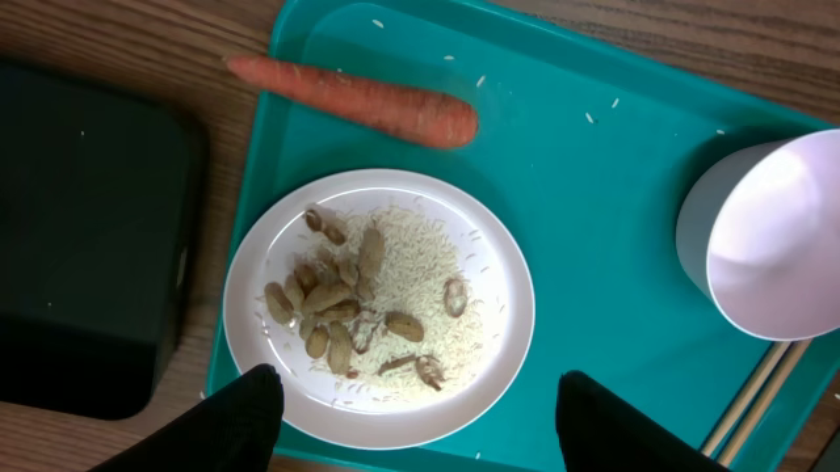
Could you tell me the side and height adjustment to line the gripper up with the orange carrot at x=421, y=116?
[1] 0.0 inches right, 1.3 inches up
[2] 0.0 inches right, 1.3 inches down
1
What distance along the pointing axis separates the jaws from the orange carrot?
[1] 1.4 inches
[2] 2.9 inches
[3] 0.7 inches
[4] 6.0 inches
4
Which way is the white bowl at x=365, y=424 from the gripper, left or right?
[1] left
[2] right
1
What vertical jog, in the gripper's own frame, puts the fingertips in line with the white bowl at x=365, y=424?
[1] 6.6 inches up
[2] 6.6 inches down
2
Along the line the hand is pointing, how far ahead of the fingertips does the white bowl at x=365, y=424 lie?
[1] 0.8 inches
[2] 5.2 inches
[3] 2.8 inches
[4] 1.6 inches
2
